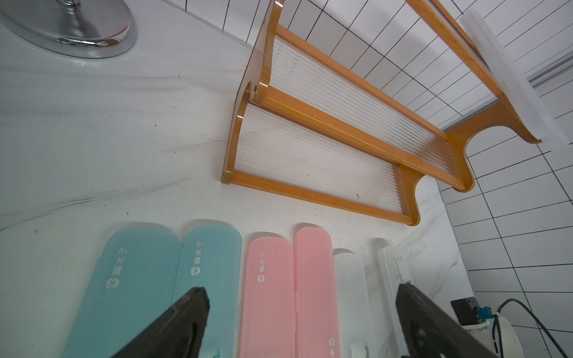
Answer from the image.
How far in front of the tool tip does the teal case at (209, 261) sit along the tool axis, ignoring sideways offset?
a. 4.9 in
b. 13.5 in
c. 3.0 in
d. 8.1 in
a. 4.9 in
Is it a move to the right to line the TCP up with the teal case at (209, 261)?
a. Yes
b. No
b. No
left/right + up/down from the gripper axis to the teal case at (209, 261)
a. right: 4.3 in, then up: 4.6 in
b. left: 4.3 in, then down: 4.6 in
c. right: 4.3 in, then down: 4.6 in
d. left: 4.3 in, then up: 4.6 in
b. left: 4.3 in, then down: 4.6 in
